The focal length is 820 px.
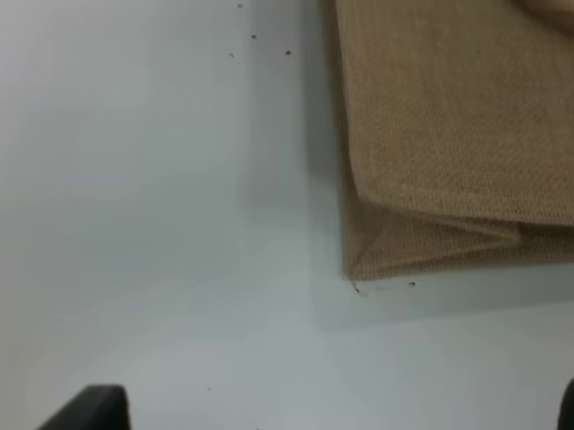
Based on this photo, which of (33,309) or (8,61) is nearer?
(33,309)

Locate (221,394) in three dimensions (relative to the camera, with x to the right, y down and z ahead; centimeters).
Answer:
(-3.0, 8.2, 37.7)

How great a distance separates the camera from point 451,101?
0.399 metres

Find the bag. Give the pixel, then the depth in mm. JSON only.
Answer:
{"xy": [531, 114], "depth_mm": 400}

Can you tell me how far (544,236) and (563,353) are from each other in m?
0.056

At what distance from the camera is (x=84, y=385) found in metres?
0.380

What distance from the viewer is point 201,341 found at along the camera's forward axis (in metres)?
0.390

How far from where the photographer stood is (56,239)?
42.3 centimetres

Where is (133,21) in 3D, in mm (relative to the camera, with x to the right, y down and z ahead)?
(-92, -116, 503)

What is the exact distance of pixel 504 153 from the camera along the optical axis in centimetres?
38.1

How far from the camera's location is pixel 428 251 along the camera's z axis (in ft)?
1.263

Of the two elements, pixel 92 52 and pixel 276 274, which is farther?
pixel 92 52

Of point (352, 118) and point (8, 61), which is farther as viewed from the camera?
point (8, 61)

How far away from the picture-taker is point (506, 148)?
38.4 centimetres

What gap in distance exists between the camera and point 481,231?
14.77 inches

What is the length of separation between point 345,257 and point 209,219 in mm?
73

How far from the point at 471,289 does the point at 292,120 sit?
138 millimetres

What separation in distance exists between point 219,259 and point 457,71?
152 mm
